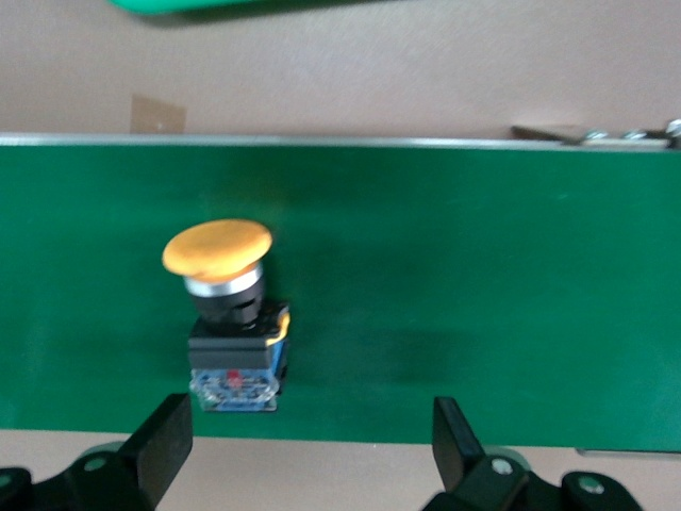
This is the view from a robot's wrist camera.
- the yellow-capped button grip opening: 0.04 m
